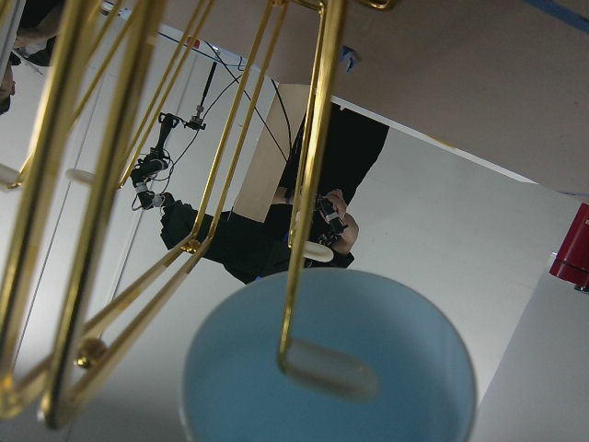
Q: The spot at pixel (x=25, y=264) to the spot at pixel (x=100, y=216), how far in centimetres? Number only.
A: 1.7
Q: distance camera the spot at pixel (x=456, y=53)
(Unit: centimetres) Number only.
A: 28.2
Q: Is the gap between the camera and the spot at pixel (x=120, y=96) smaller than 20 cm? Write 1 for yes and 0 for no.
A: 1
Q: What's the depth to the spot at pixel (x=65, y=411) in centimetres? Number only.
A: 8.9
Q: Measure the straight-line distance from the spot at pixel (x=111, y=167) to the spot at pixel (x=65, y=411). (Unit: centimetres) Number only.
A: 5.2
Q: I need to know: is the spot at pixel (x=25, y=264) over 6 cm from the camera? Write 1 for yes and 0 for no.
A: 1
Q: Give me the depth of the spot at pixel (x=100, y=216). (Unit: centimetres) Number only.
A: 9.2
